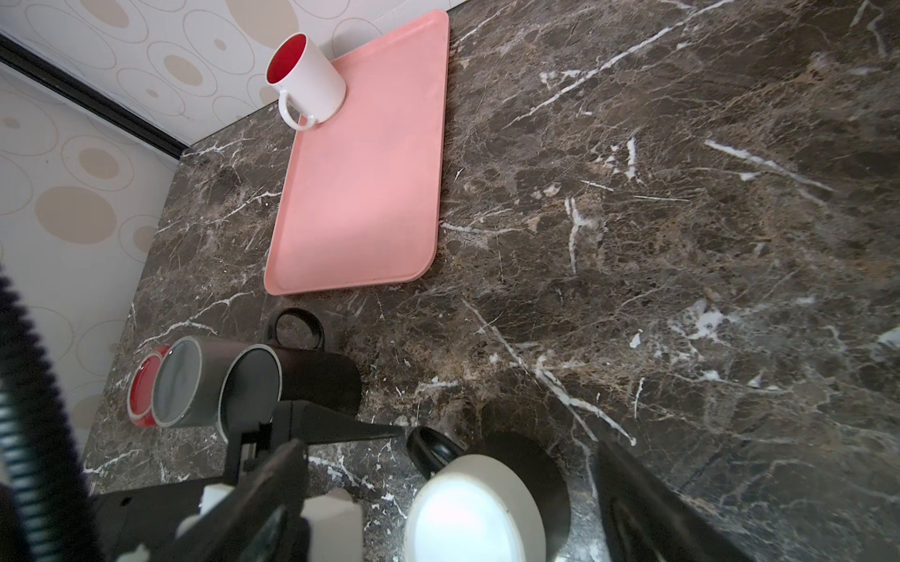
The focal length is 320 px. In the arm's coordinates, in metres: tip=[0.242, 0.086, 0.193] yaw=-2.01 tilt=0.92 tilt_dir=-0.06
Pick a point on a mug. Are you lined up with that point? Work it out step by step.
Mug: pixel (475, 511)
Where the gripper would land, going straight down: (548, 426)
Offset right in the image ≈ -0.024 m
Offset up in the image ≈ -0.033 m
Image right, in the arm's axes = (cos(yaw), sin(yaw)) = (cos(-2.01), sin(-2.01)) = (-0.425, -0.905)
Image up, in the arm's axes = (-sin(yaw), cos(yaw)) = (0.905, -0.425)
Move = offset right · image right + offset up · image up = -0.024 · (-0.425, -0.905) + (-0.033) · (0.905, -0.425) = (-0.020, 0.036) m
New position = tip + move = (0.242, 0.086) + (-0.020, 0.036) = (0.222, 0.122) m
Length of the move = √((-0.020)² + 0.036²) = 0.041 m
Lined up (within 0.02 m)? 0.041 ≥ 0.02, so no
